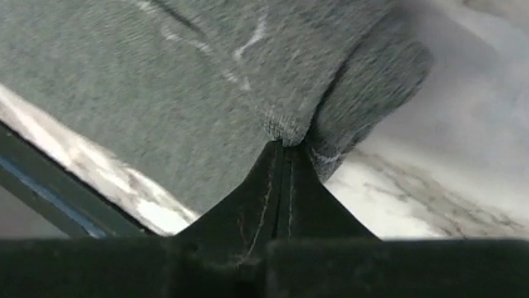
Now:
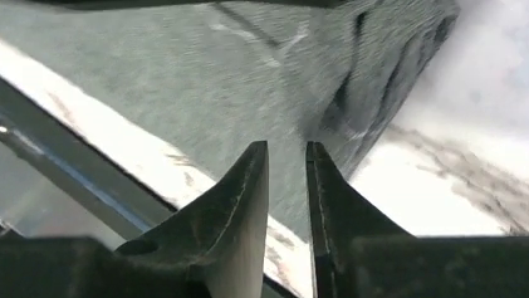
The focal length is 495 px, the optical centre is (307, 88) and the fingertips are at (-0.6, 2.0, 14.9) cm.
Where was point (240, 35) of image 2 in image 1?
[195, 47]
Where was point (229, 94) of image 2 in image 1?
[180, 107]
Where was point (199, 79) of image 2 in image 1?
[146, 89]
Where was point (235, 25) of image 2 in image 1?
[189, 36]
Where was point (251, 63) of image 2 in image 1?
[207, 77]
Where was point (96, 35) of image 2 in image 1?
[30, 33]
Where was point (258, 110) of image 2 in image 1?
[212, 125]
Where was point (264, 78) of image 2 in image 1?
[221, 94]
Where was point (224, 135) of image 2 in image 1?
[174, 148]
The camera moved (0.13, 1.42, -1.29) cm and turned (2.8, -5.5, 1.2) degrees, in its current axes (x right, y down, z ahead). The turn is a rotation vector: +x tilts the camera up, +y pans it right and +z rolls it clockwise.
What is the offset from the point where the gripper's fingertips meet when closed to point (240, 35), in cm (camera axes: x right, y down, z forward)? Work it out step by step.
In image 1: (195, 47)
Lens distortion: small
With the camera's turn undone = (195, 47) rotated by (-2.8, 5.5, -1.2) degrees = (244, 74)
Shift in y = 74 - 35 = 39 px
Pixels from centre = 74 - 88 = -14 px
Depth = (focal length * move down - pixels from centre * move ahead) / shift = (495 * 1.42 - (-14) * (-1.29)) / 39 = (702.9 - 18.06) / 39 = 684.84 / 39 = 17.6 cm
Right of the camera = (x - centre x) * depth / focal length = (240 - 307) * 17.6 / 495 = -2.4 cm
Down from the camera = (y - centre y) * depth / focal length = (35 - 88) * 17.6 / 495 = -1.9 cm
Offset = (right, down, depth) - fingertips = (-2.4, -1.9, 17.6) - (-0.6, 2.0, 14.9) = (-1.8, -3.9, 2.7) cm
Would closing now pinch that exact spot? no
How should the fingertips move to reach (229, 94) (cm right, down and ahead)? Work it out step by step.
In image 1: (180, 107)
Lens distortion: small
With the camera's turn undone = (180, 107) rotated by (-2.8, 5.5, -1.2) degrees = (230, 133)
Shift in y = 133 - 94 = 39 px
Pixels from centre = 133 - 88 = 45 px
Depth = (focal length * move down - pixels from centre * move ahead) / shift = (495 * 1.42 - 45 * (-1.29)) / 39 = (702.9 - (-58.05)) / 39 = 760.95 / 39 = 19.5 cm
Right of the camera = (x - centre x) * depth / focal length = (229 - 307) * 19.5 / 495 = -3.1 cm
Down from the camera = (y - centre y) * depth / focal length = (94 - 88) * 19.5 / 495 = 0.2 cm
Offset = (right, down, depth) - fingertips = (-3.1, 0.2, 19.5) - (-0.6, 2.0, 14.9) = (-2.5, -1.8, 4.6) cm
Would closing now pinch that exact spot? no
